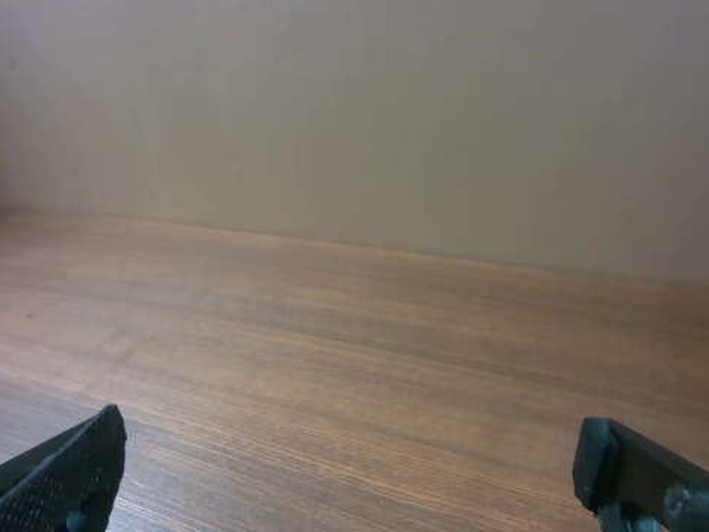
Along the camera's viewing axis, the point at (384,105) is 59 centimeters out.
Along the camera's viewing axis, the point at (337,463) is 33 centimeters out.
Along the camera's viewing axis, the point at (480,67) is 54 centimeters out.
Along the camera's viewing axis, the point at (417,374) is 42 centimeters out.
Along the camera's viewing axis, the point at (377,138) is 62 centimeters out.
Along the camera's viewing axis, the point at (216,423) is 37 centimeters out.
